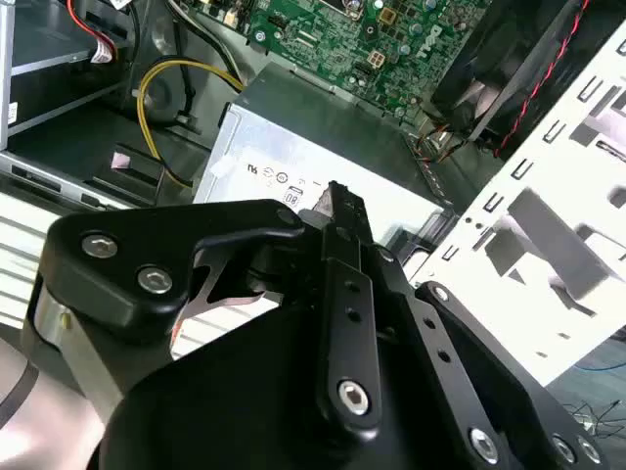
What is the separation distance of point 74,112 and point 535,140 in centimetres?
32.9

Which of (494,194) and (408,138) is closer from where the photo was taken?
(494,194)

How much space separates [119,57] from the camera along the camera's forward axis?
0.309 meters

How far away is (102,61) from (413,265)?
10.09 inches

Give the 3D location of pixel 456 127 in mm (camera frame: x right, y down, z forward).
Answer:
(88, -63, 235)

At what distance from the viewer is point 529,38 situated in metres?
0.202

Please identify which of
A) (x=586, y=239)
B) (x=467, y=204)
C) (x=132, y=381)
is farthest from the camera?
(x=586, y=239)

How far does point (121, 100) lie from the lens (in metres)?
0.339

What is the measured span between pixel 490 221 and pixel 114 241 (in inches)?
7.56

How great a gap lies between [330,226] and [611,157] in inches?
14.33

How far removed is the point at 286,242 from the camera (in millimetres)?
113

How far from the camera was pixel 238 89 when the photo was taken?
320 millimetres

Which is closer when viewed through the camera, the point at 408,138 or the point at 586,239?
the point at 408,138

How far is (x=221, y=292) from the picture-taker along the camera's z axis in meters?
0.109

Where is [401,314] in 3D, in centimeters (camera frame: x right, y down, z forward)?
(2.3, 2.1, 9.8)

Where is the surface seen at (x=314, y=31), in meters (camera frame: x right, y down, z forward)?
(0.002, -0.158, 0.305)

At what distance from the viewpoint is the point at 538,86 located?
183mm

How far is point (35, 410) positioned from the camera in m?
0.382

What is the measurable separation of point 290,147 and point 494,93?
0.119 meters

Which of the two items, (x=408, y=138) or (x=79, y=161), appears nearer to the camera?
(x=79, y=161)

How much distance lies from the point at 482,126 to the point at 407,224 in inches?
2.64

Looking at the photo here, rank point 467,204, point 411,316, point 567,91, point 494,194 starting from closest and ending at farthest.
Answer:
point 411,316
point 567,91
point 494,194
point 467,204

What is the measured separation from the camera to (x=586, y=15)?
0.174 metres
